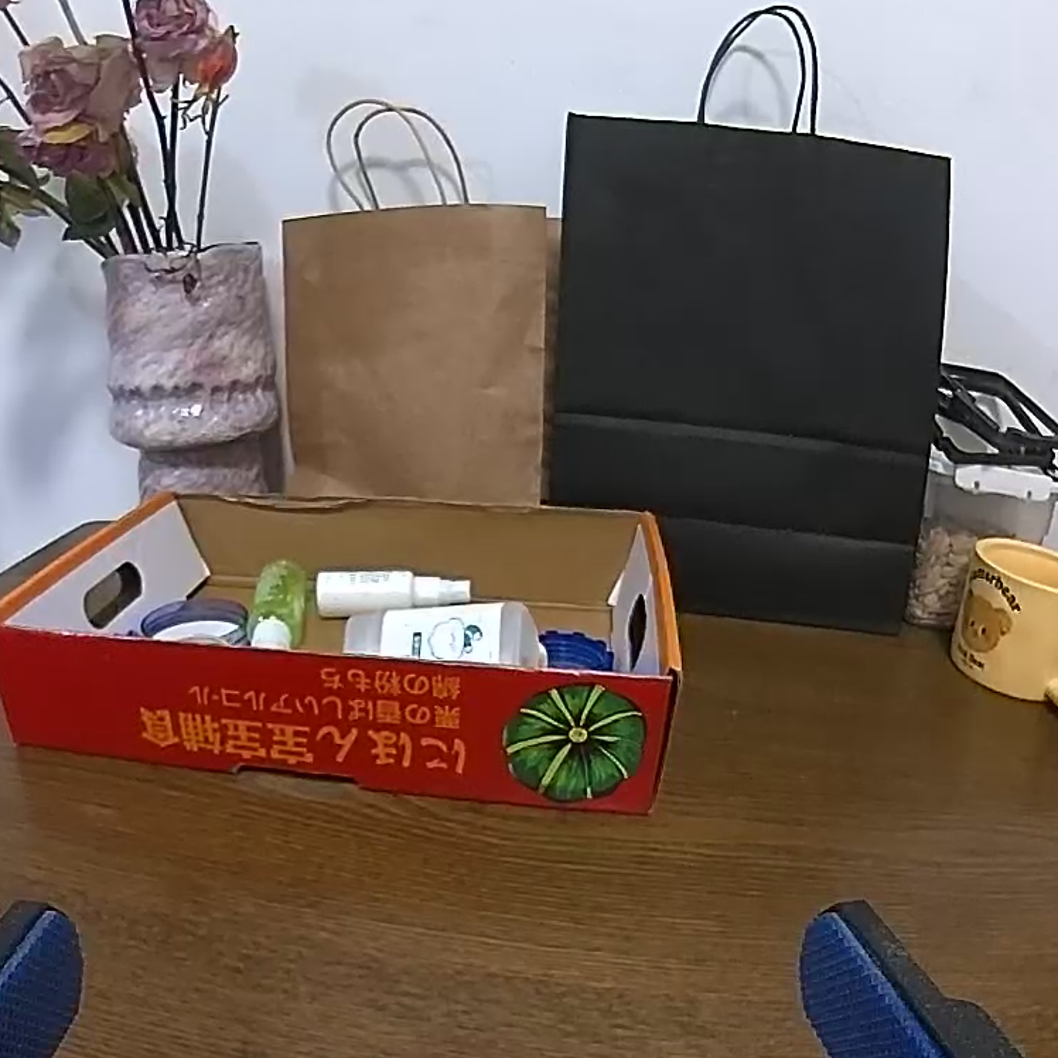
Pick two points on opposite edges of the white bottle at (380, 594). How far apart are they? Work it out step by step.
Actual size ≈ 9.5 cm
Endpoints: (316, 594), (470, 594)
Size in the image = 470 - 316 = 154 px
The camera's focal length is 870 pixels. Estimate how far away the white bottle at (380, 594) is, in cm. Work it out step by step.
Distance from the camera = focal length × actual size / size in the image = 870 × 9.5 / 154 = 53.7 cm
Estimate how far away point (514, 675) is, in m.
0.339
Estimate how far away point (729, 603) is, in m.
0.550
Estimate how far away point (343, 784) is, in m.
0.385
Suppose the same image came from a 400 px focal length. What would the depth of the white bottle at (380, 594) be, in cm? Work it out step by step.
Distance from the camera = focal length × actual size / size in the image = 400 × 9.5 / 154 = 24.7 cm
